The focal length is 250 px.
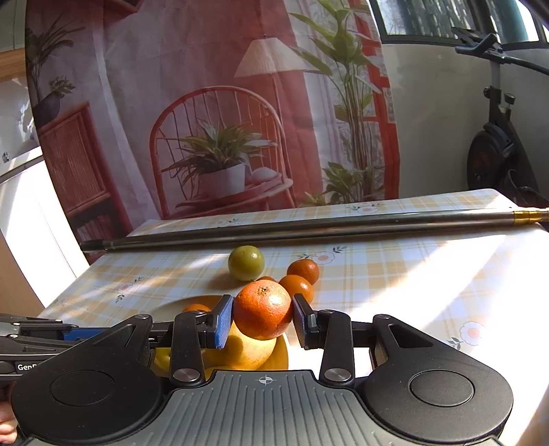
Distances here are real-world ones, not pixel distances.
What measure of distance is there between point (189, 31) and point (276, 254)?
67.8 cm

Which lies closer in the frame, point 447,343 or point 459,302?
point 447,343

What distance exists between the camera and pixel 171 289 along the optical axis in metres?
0.353

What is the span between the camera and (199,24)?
20.76 inches

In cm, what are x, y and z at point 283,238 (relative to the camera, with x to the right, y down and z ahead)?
(3.2, -0.2, 39.6)

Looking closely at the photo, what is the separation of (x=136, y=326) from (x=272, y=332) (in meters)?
0.067

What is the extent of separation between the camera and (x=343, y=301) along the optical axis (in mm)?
260

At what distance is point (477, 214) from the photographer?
0.935 feet

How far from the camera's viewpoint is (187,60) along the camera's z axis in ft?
1.871

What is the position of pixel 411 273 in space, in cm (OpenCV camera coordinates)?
(17.5, 4.0, 26.5)

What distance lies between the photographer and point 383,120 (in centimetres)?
82.3

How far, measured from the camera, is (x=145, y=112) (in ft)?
1.969

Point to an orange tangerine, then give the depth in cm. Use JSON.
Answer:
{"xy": [263, 308], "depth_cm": 12.2}

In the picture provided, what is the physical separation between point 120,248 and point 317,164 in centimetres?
65.7

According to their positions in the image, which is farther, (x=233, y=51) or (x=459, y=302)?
(x=233, y=51)

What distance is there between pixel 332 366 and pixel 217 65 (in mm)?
772

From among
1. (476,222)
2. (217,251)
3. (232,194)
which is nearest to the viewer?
(476,222)

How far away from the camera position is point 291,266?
0.963ft
